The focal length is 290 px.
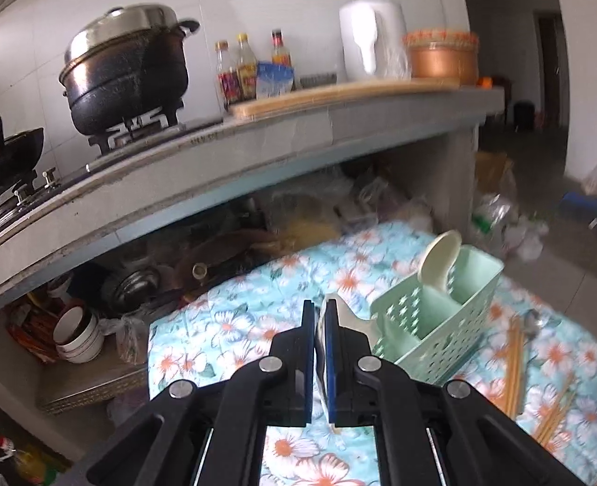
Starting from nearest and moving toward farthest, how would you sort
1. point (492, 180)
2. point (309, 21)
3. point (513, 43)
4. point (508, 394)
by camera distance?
1. point (508, 394)
2. point (309, 21)
3. point (492, 180)
4. point (513, 43)

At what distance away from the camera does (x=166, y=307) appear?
532mm

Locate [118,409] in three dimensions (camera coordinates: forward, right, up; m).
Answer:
(0.578, -0.508, -0.456)

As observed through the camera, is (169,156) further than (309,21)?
No

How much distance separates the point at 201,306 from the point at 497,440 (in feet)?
1.58

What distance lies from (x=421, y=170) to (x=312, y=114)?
0.50m

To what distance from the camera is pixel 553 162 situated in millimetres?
1977

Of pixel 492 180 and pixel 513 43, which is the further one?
pixel 513 43

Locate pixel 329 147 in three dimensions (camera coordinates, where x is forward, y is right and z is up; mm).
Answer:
(443, 49, 153)

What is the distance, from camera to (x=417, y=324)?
307mm

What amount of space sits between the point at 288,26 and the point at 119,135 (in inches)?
27.48

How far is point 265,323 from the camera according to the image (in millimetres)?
409

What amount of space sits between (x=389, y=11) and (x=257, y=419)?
3.291ft

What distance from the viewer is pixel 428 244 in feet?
1.65

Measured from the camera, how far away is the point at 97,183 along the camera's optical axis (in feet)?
1.03

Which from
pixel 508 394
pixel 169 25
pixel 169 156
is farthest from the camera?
pixel 169 25

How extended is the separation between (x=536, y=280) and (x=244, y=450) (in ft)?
4.51

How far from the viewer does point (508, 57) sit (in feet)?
9.62

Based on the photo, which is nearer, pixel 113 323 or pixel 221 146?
pixel 221 146

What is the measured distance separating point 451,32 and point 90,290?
1250 millimetres

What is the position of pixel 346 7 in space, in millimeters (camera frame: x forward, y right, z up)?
(689, 138, 765)

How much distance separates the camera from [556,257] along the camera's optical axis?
99.6 cm

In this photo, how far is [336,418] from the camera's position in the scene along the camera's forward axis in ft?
0.21
